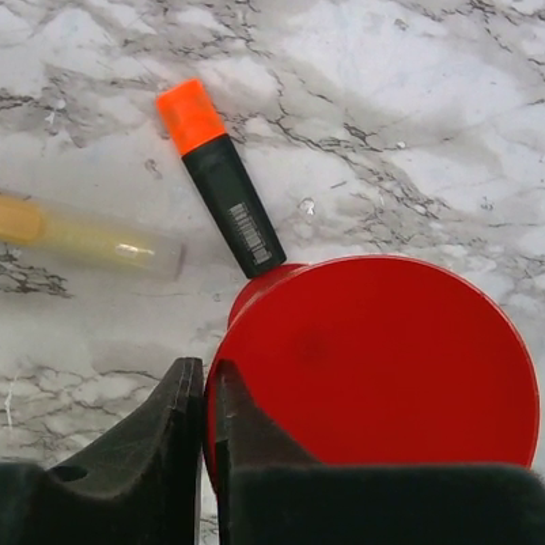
The range from the camera to the marble is 285 mm.
The range from the camera to the marker at pixel x=199, y=132 is 270 mm.
The maximum extent of the marker at pixel x=199, y=132 is roughly 104 mm.
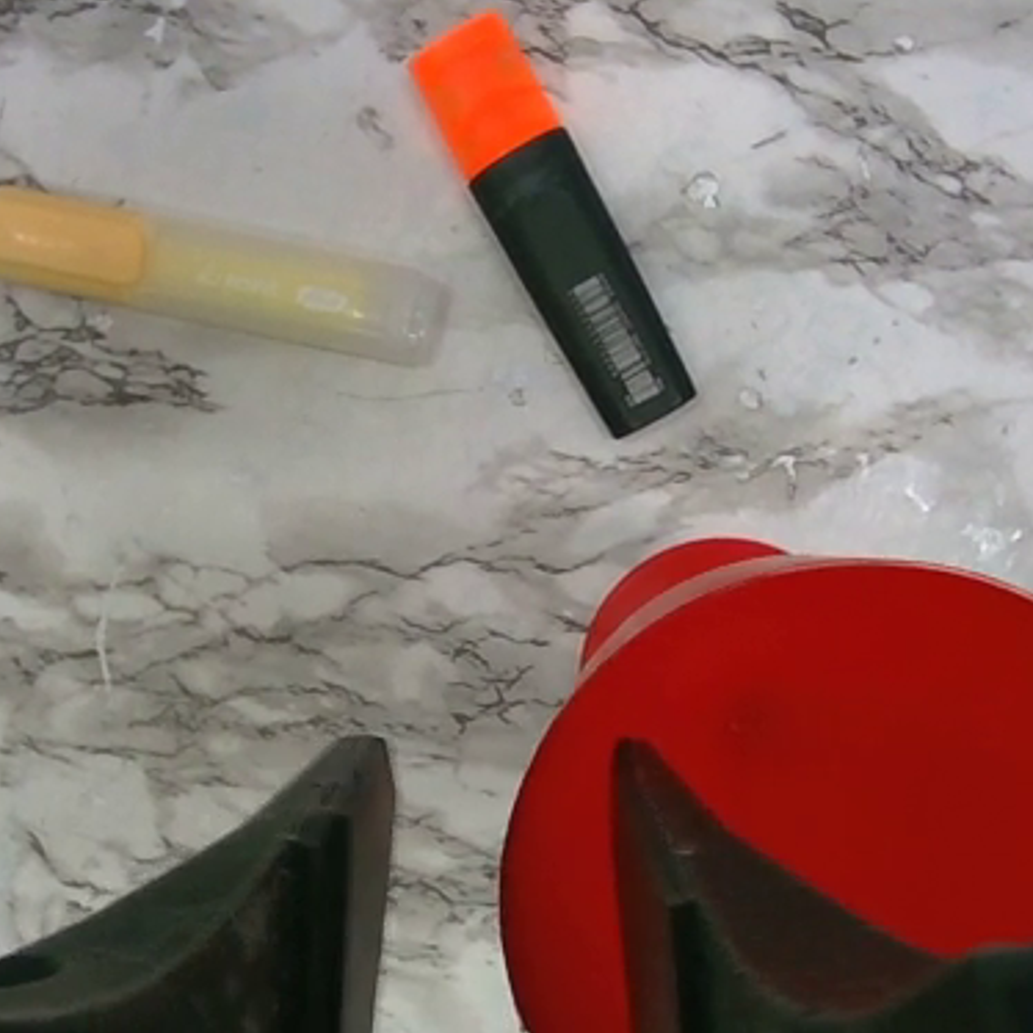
The range from the camera to the marker at pixel x=504, y=131 is 260 mm.
The range from the camera to the marble is 271 mm.
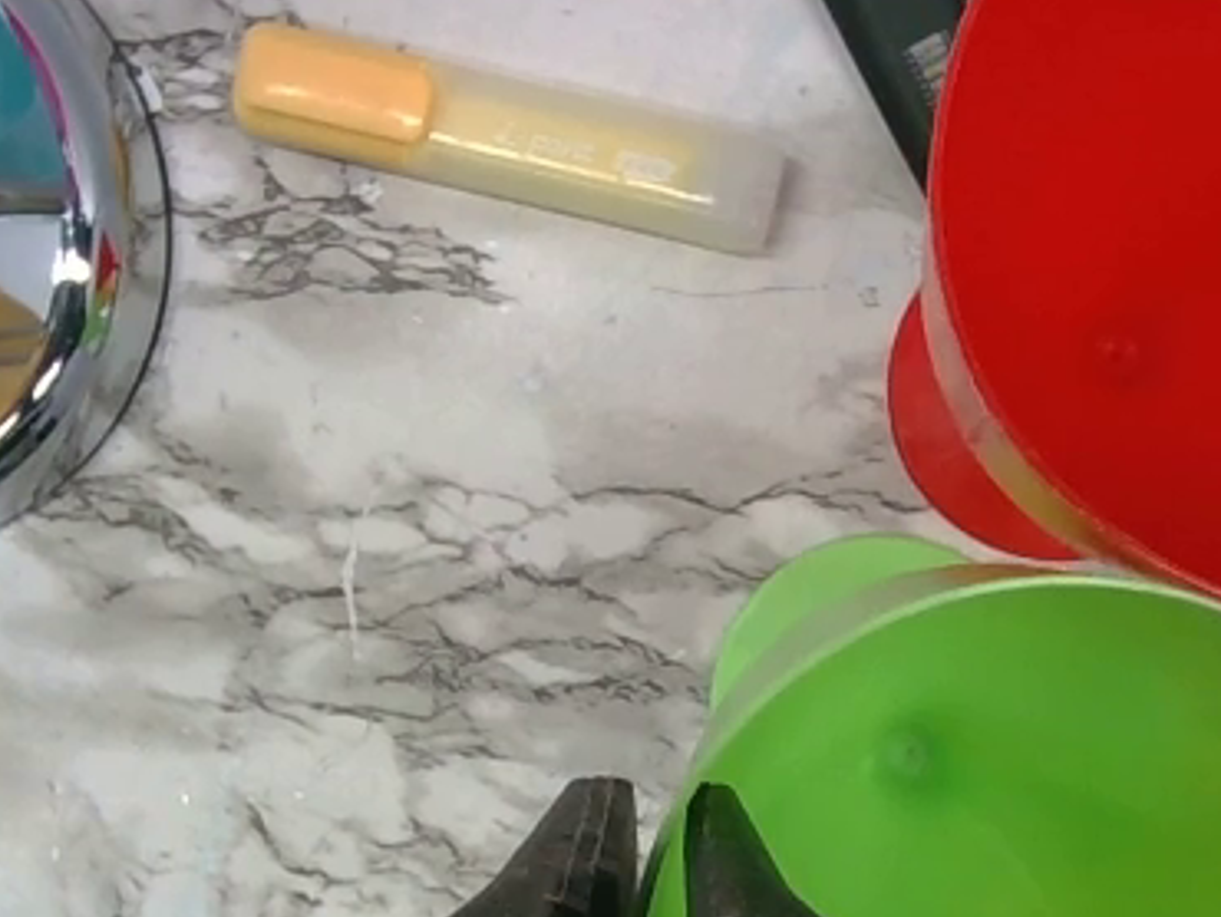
The range from the camera to the yellow highlighter at pixel x=589, y=156 is 269 mm.
